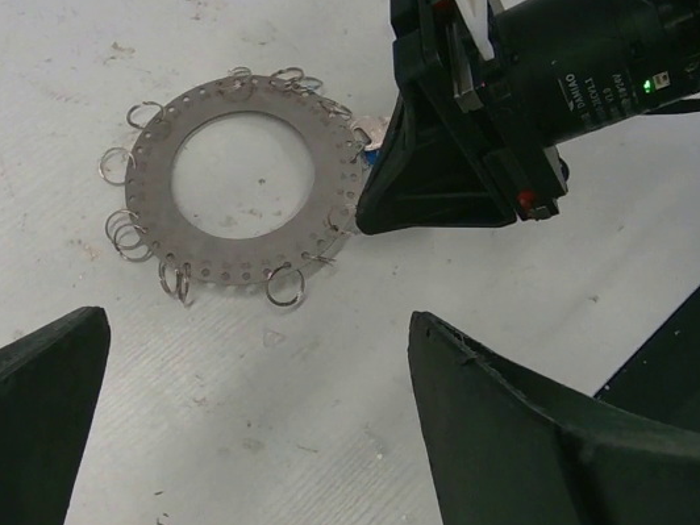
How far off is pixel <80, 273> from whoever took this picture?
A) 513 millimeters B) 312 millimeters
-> B)
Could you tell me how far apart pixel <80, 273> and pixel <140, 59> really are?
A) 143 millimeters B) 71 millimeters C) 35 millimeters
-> A)
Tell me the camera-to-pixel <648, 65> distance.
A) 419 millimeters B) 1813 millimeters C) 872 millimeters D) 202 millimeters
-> D)
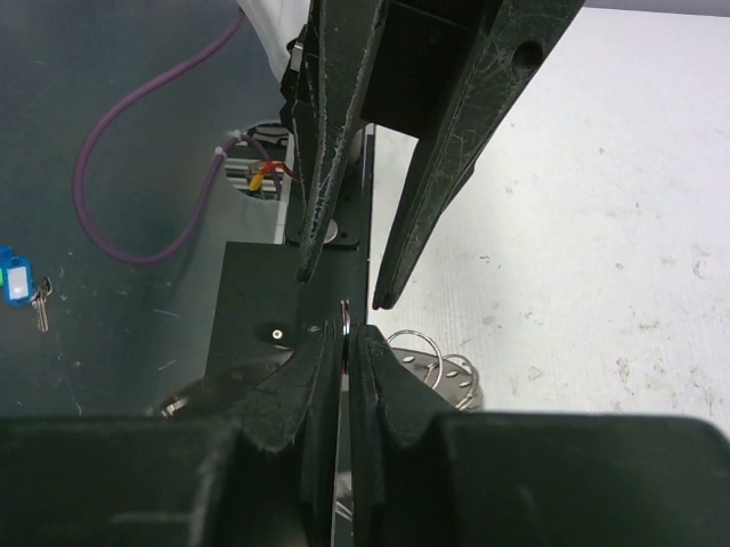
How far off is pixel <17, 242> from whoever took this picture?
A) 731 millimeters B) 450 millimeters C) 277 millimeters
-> B)
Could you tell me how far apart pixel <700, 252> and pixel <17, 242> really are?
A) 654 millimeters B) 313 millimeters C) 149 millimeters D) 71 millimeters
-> A)
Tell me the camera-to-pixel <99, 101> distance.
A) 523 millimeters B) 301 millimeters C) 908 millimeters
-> A)
